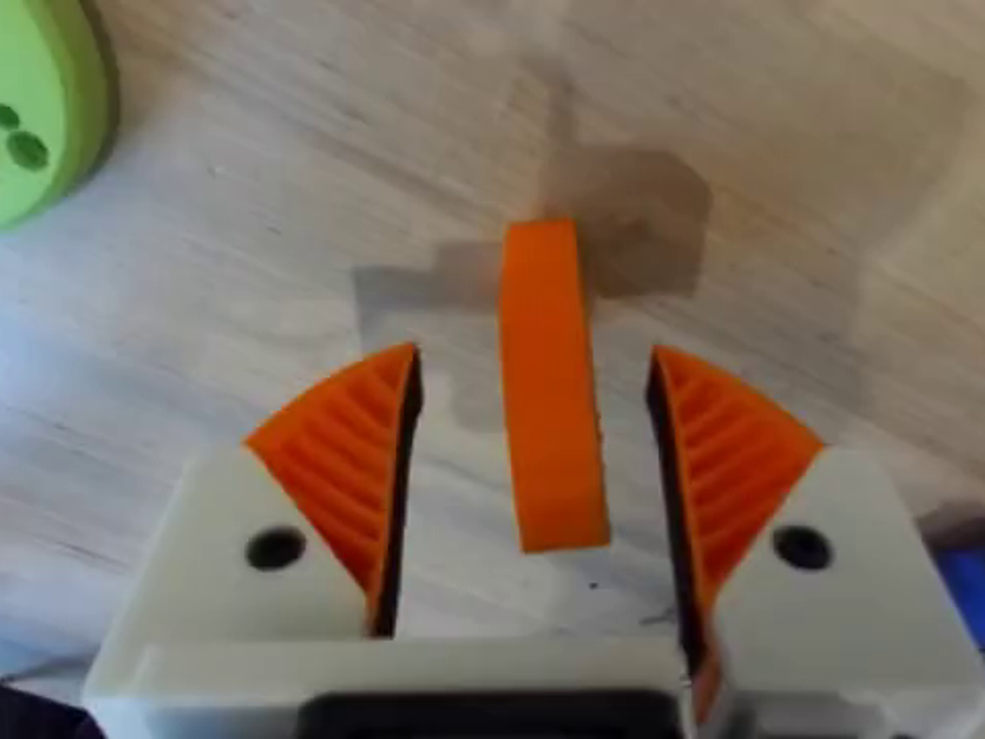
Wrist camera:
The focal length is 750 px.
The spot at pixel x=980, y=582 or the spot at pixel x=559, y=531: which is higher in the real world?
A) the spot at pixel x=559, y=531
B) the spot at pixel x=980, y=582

A

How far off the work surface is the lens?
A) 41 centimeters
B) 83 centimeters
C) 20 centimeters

C

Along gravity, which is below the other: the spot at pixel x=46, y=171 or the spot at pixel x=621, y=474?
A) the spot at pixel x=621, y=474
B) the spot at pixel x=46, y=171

A

